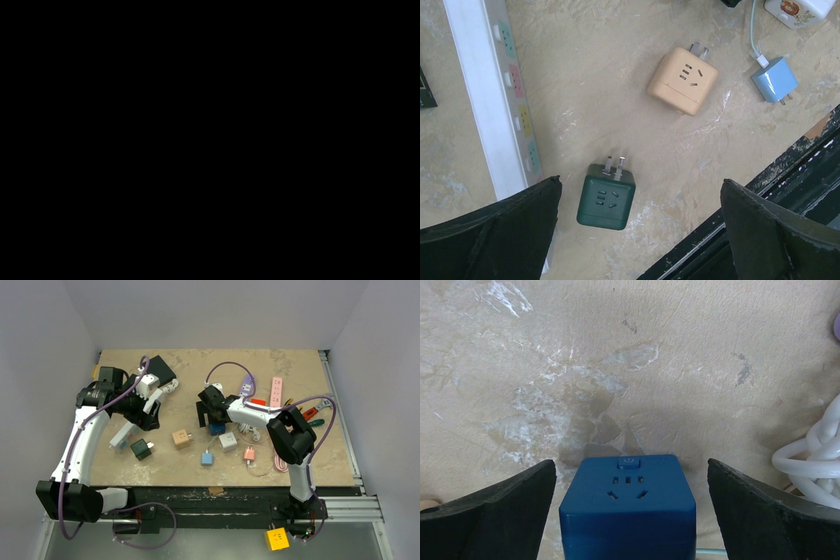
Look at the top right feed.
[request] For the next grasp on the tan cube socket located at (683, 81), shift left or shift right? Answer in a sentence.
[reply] To grasp the tan cube socket located at (683, 81), the jaws have to slide right.
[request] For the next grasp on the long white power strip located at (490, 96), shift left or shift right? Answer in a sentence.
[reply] To grasp the long white power strip located at (490, 96), the jaws have to slide left.
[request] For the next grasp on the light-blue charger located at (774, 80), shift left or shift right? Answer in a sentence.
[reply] To grasp the light-blue charger located at (774, 80), the jaws have to slide right.
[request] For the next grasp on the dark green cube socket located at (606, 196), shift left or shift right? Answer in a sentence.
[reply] To grasp the dark green cube socket located at (606, 196), the jaws have to slide left.
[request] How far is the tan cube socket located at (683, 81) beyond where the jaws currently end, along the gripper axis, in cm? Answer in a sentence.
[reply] Ignoring sideways offset, the tan cube socket located at (683, 81) is ahead of the fingertips along the gripper's pointing direction by 14.8 cm.
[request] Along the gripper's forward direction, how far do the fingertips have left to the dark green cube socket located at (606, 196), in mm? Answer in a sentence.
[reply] Looking down the gripper's axis, the fingertips are behind the dark green cube socket located at (606, 196) by 62 mm.
